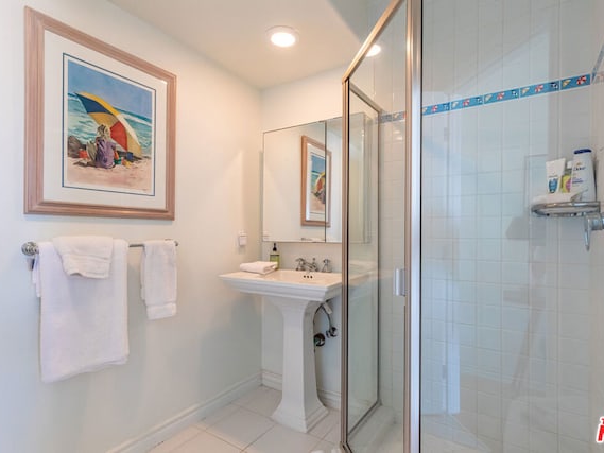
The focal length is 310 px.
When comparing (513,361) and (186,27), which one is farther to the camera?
(186,27)

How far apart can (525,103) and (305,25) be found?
1.17 meters

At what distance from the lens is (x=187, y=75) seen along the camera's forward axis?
73.8 inches

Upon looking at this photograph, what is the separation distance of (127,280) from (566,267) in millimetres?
2075

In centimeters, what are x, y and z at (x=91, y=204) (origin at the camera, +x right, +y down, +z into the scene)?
(-97, -10, 144)

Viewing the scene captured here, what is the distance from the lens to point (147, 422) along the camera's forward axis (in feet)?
5.38

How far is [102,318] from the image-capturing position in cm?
136

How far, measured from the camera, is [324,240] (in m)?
2.09

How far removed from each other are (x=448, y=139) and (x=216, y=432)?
6.83 ft

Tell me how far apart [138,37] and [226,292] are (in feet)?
5.17

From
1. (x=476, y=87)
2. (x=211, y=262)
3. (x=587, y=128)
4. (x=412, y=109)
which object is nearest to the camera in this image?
(x=412, y=109)

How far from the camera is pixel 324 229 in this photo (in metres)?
2.09

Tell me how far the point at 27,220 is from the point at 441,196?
1.88 metres

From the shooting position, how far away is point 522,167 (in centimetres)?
140

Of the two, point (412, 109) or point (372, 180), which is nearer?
point (412, 109)

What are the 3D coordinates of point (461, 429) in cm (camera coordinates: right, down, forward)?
(81, 103, 153)

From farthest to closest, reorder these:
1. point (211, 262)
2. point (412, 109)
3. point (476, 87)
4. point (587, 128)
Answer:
1. point (211, 262)
2. point (476, 87)
3. point (587, 128)
4. point (412, 109)

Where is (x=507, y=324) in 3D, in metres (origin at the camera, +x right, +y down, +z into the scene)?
(0.98, 0.46, 1.43)

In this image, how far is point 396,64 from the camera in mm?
1305

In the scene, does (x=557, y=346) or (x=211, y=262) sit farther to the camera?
(x=211, y=262)

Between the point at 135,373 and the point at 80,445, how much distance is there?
0.33m

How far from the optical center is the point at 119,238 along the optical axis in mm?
1551

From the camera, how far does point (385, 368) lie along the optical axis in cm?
149
